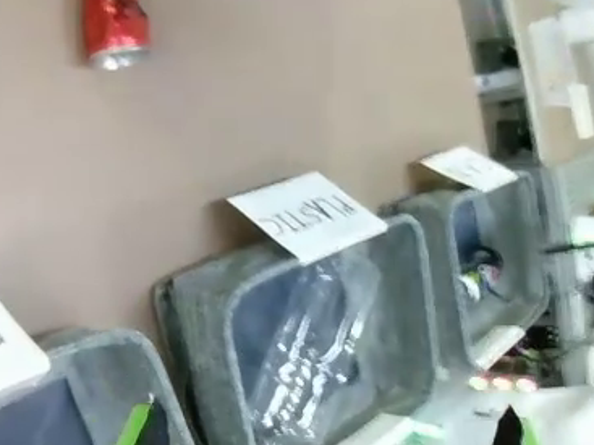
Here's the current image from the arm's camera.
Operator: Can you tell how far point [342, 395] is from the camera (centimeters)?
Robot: Depth: 63.9 cm.
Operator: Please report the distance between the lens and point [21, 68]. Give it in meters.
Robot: Estimated at 0.416 m.
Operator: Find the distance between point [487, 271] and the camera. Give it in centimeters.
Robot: About 85.2 cm.
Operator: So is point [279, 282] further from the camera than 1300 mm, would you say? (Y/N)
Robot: N
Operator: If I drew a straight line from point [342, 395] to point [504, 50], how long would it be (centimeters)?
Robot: Approximately 292.6 cm.
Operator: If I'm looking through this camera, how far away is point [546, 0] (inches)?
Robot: Somewhere near 73.6 in.
